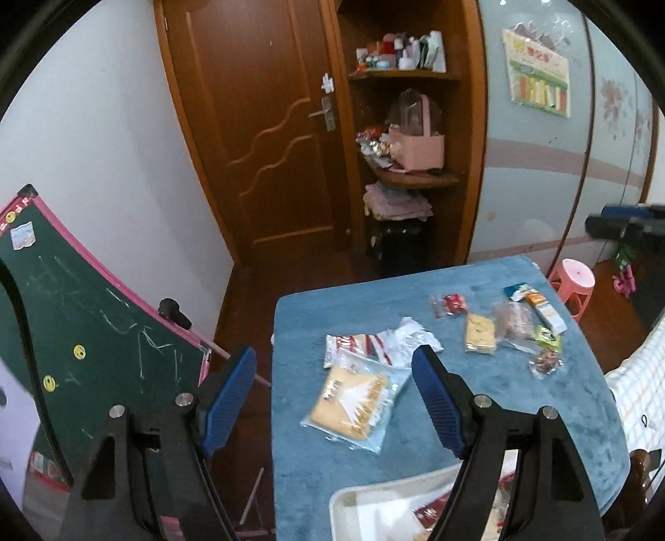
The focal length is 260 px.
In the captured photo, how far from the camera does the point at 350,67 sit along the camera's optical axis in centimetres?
91.8

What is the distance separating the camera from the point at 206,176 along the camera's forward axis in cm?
126.0

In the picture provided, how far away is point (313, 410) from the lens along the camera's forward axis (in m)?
0.356

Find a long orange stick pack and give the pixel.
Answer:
(540, 310)

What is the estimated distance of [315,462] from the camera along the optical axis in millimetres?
311

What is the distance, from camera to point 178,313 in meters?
0.570

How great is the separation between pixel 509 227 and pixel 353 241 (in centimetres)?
98.6

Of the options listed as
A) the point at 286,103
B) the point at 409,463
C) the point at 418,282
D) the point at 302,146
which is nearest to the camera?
the point at 409,463

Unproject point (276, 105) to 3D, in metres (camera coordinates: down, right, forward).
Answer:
(-0.894, -0.273, 1.050)

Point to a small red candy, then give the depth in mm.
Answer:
(451, 304), 456 mm

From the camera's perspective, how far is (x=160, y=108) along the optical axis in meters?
0.808

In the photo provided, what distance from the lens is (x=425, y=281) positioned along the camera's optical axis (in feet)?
1.763

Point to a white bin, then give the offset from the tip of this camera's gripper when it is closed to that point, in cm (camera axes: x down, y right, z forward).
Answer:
[366,500], offset (26.7, 5.0, 12.6)

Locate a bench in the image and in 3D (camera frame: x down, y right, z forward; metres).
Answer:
(416, 437), at (0.231, 0.128, 0.315)

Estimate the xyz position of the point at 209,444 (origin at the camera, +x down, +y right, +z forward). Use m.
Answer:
(0.050, -0.037, 0.060)

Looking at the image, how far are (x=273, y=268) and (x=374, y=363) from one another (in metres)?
1.411

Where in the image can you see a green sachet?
(549,336)

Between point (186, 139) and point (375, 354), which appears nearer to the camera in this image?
point (375, 354)

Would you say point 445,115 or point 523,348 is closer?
point 523,348

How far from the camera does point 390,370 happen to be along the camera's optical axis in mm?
372

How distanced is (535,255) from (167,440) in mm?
1555

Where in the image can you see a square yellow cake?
(480, 337)

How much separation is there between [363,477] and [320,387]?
0.167m
